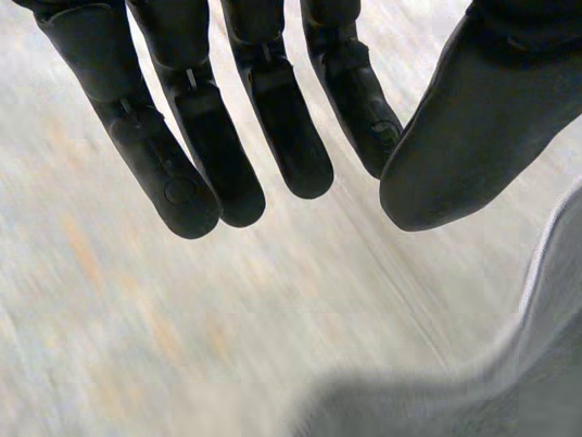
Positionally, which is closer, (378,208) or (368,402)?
(368,402)

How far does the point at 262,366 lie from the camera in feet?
1.795

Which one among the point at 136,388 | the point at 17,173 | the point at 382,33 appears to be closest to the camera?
the point at 136,388

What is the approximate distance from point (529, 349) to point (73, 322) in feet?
2.009

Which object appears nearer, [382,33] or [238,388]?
[238,388]

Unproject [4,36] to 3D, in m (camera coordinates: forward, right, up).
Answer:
(0.684, -0.442, 0.281)

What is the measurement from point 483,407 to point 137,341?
461mm

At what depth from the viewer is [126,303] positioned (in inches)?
22.19

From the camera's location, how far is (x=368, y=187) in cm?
63.4

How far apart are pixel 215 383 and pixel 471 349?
346mm

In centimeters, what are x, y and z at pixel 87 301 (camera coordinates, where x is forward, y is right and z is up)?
(56.3, -26.5, -10.9)

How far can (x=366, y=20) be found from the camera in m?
0.731

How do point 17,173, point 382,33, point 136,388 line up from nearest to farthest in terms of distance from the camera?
point 136,388, point 17,173, point 382,33

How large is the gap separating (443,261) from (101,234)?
480 mm

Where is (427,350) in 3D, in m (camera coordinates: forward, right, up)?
(0.563, 0.185, -0.179)

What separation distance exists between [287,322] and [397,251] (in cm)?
18.7

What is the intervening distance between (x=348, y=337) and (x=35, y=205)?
0.464 meters

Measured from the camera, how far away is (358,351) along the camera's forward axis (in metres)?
0.559

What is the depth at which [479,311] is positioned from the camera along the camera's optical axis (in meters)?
0.583

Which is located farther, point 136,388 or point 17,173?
point 17,173

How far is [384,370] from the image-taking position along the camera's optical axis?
553 millimetres

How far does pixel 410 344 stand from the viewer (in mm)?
565

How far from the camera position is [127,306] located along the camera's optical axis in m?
0.563
